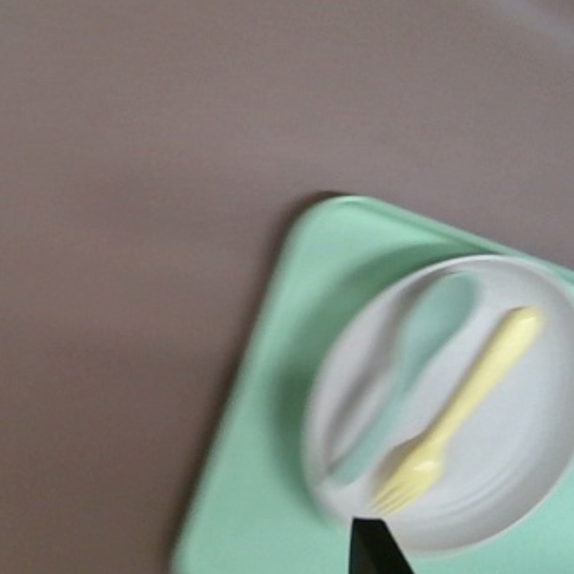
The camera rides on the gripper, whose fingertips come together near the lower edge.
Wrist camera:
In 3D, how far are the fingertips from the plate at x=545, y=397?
35.2 cm
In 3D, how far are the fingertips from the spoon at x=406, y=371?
27.7 cm
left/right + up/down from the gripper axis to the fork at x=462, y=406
17.3 cm to the right, 2.4 cm down
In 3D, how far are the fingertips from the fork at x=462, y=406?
29.9 cm
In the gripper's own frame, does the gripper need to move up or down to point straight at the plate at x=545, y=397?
down
